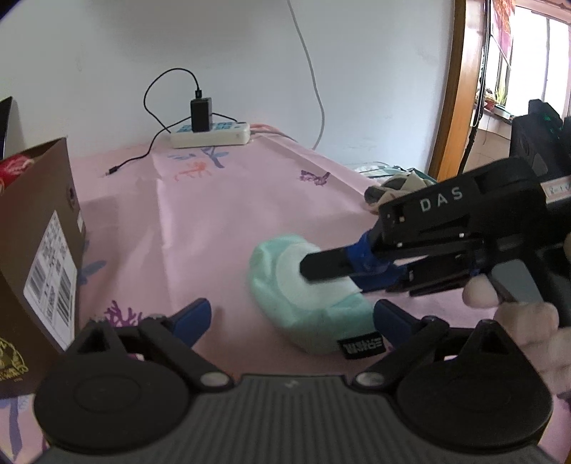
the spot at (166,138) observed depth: 20.7 inches
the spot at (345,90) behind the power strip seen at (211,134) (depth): 10.1 inches
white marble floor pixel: white marble floor not visible
